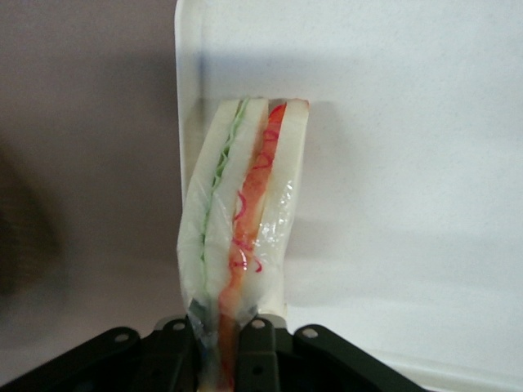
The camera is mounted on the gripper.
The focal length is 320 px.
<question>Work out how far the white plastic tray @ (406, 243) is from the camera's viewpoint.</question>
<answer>~20.4 centimeters.</answer>
